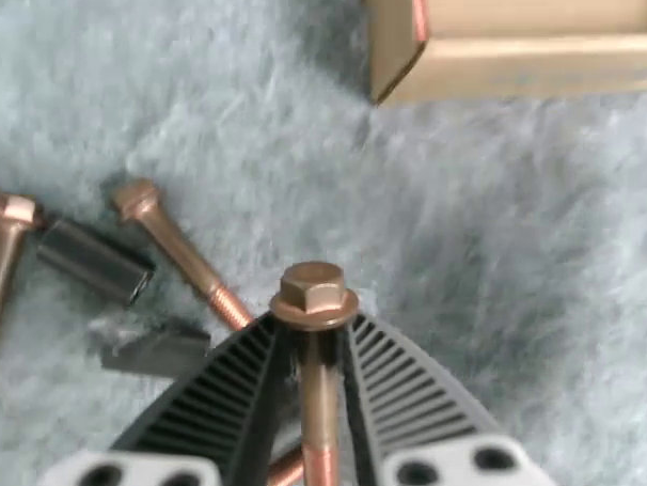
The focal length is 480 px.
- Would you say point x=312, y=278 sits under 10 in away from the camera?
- yes
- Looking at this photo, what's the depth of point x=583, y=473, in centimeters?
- 20 cm
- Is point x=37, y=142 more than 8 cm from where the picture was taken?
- yes
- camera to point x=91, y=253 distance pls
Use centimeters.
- 16 cm
